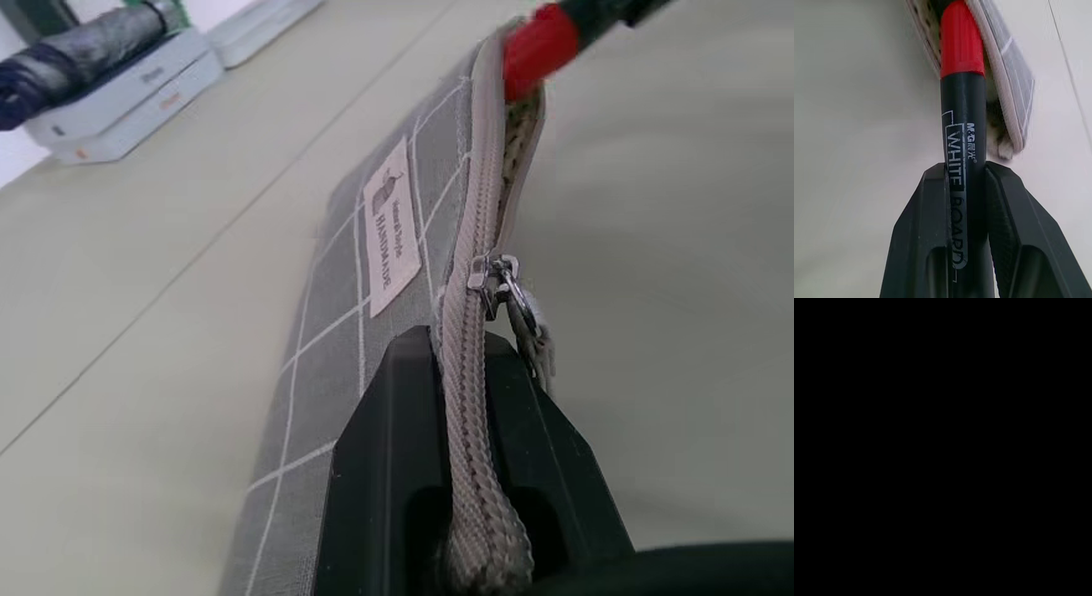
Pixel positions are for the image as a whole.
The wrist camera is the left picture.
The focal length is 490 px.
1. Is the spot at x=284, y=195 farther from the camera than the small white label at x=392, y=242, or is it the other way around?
The spot at x=284, y=195
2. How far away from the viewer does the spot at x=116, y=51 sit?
47.8 cm
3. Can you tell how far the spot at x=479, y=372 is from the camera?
6.9 cm
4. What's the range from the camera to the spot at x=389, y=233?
14.8 cm
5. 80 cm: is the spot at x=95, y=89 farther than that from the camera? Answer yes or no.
No
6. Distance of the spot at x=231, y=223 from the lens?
29.8 cm
